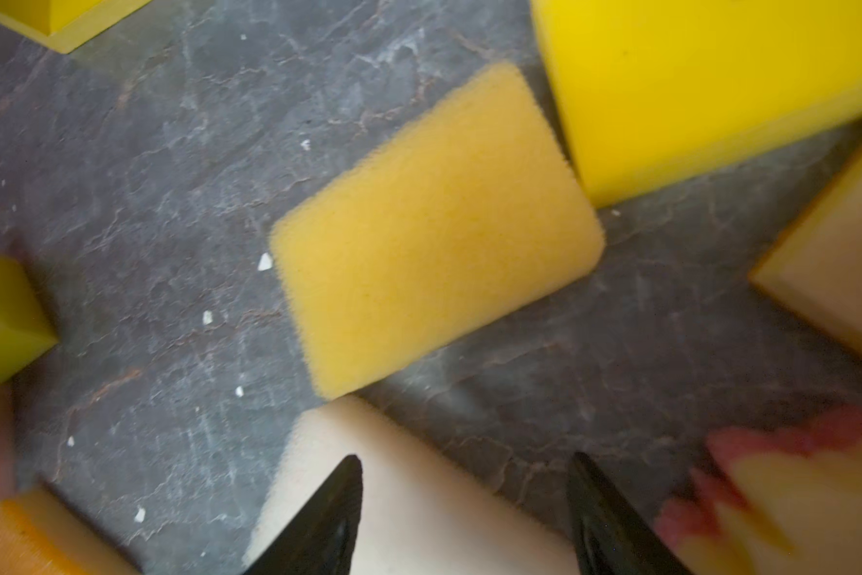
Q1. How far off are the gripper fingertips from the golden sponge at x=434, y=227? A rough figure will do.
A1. 7 cm.

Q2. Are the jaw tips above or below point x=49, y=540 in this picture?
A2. Above.

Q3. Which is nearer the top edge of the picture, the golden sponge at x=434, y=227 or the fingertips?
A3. The golden sponge at x=434, y=227.

